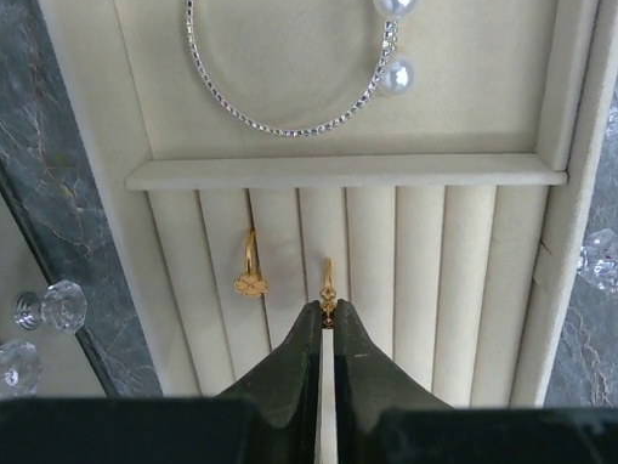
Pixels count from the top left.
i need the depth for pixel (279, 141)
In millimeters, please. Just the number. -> 149
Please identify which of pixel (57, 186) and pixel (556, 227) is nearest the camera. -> pixel (556, 227)
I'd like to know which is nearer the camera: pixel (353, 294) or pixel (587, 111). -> pixel (587, 111)
